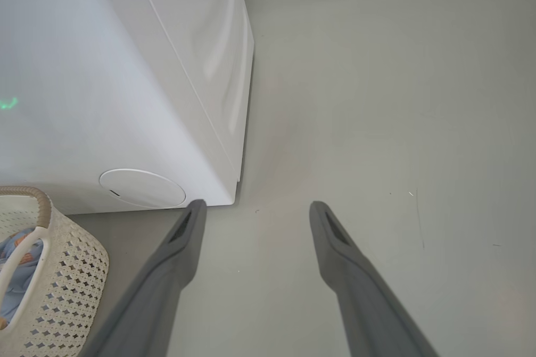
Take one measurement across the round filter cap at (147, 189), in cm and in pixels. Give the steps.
Actual size ≈ 10.6 cm
Edge pixels: (100, 177), (184, 199)
Apparent size = √((184 - 100)² + (199 - 177)²) = 87 px
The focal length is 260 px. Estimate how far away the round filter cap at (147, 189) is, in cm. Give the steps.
Distance = focal length · actual size / apparent size = 260 · 10.6 / 87 = 31.7 cm
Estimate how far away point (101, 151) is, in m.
0.274
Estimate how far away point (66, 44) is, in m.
0.173
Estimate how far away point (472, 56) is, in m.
0.439
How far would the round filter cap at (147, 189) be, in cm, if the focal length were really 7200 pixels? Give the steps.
Distance = focal length · actual size / apparent size = 7200 · 10.6 / 87 = 877.2 cm
